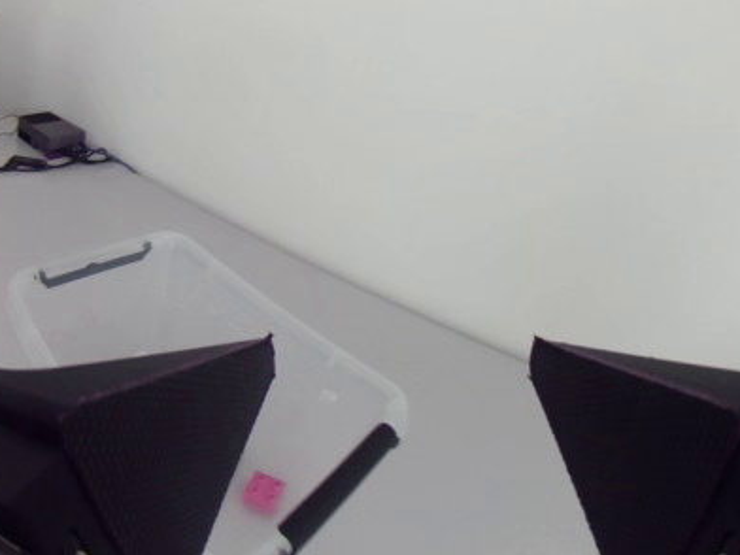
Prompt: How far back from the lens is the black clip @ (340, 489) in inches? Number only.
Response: 8.4

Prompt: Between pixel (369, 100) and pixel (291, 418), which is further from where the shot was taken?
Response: pixel (369, 100)

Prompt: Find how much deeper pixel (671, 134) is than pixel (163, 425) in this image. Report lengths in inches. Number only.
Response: 16.5

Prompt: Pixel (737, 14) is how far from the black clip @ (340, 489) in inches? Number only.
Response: 29.9

